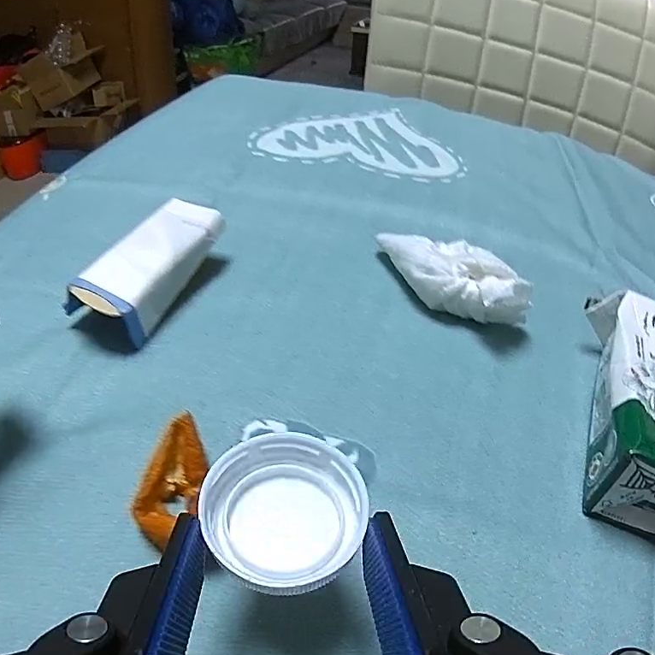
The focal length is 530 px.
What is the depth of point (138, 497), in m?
0.17
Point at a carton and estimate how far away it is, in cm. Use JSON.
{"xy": [652, 464], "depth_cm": 14.4}
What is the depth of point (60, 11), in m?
1.64
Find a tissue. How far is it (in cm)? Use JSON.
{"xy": [463, 280], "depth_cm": 22.6}
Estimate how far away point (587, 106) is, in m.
0.47
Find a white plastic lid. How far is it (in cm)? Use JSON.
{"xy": [282, 499], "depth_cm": 13.1}
